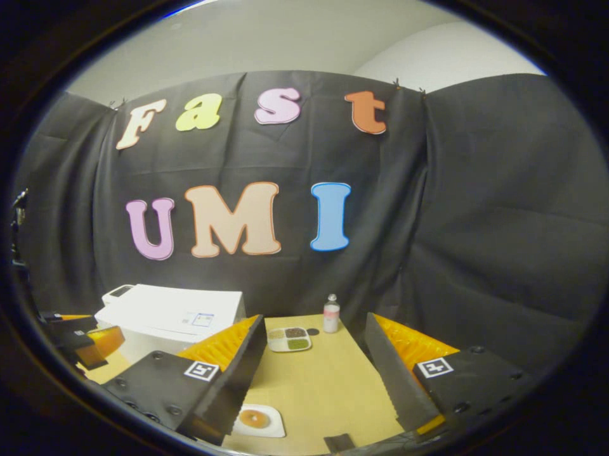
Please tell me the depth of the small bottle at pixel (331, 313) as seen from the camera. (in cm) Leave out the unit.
66.8
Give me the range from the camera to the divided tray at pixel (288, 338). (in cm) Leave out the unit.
64.7
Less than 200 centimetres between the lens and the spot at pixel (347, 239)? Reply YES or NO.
YES
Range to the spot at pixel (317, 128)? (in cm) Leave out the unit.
72.8
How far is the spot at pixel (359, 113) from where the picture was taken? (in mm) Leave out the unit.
742
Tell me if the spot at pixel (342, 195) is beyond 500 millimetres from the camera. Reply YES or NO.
YES
